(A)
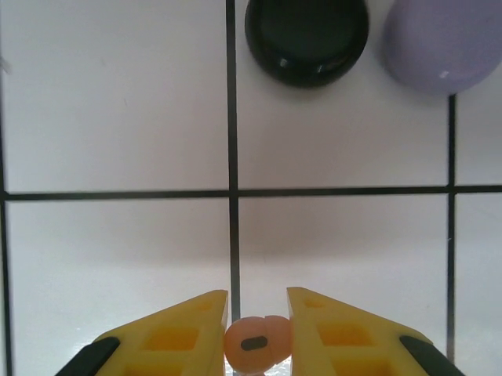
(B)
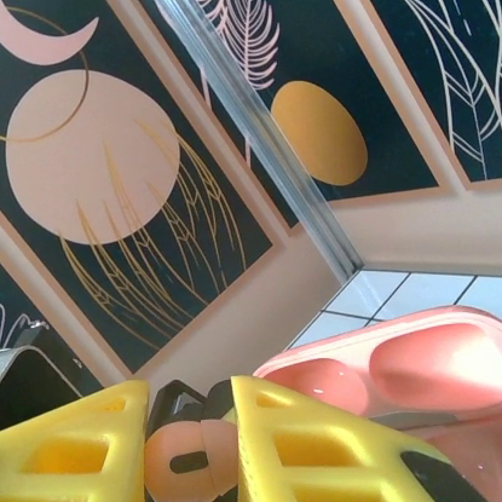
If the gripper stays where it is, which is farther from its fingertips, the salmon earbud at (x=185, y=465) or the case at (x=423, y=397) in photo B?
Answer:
the case
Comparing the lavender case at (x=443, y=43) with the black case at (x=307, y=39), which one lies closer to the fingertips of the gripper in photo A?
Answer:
the black case
